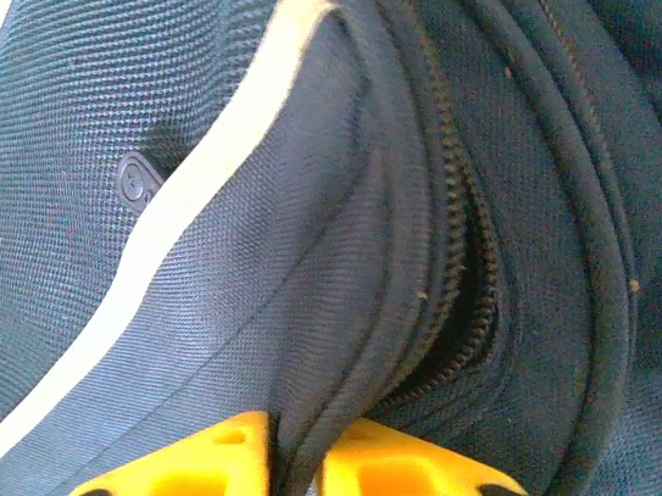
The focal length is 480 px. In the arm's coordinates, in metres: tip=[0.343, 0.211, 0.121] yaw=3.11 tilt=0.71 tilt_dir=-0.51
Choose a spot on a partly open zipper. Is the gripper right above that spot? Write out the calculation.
Partly open zipper: at (466, 313)
Where the gripper would land: (303, 425)
Gap right in the image: about 0.026 m
Gap up in the image: about 0.024 m
Image right, in the arm's axes = (cos(yaw), sin(yaw)) = (cos(3.11), sin(3.11)) = (-1.000, 0.032)
Image up, in the arm's axes = (-sin(yaw), cos(yaw)) = (-0.032, -1.000)
Move = gap right * image right + gap up * image up = 0.026 * (-1.000, 0.032) + 0.024 * (-0.032, -1.000) = (-0.027, -0.023) m
New position = tip + move = (0.343, 0.211) + (-0.027, -0.023) = (0.316, 0.188) m
Length of the move = sqrt((-0.027)^2 + (-0.023)^2) = 0.035 m
Lined up (within 0.02 m)? 0.035 >= 0.02, so no
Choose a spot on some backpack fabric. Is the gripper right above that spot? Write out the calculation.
Backpack fabric: at (313, 449)
Where the gripper would land: (303, 425)
Gap right in the image: about 0.011 m
Gap up in the image: about 0.004 m
Image right, in the arm's axes = (cos(yaw), sin(yaw)) = (cos(3.11), sin(3.11)) = (-1.000, 0.032)
Image up, in the arm's axes = (-sin(yaw), cos(yaw)) = (-0.032, -1.000)
Move = gap right * image right + gap up * image up = 0.011 * (-1.000, 0.032) + 0.004 * (-0.032, -1.000) = (-0.011, -0.004) m
New position = tip + move = (0.343, 0.211) + (-0.011, -0.004) = (0.332, 0.207) m
Length of the move = sqrt((-0.011)^2 + (-0.004)^2) = 0.012 m
Lined up (within 0.02 m)? 0.012 < 0.02, so yes
